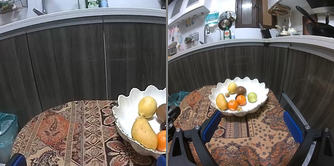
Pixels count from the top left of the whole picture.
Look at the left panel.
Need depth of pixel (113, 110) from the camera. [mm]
360 mm
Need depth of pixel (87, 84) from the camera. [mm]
867 mm
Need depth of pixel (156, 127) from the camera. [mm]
370 mm
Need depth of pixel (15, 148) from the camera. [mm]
352 mm
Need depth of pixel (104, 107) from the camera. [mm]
501 mm
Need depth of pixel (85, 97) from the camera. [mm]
897 mm
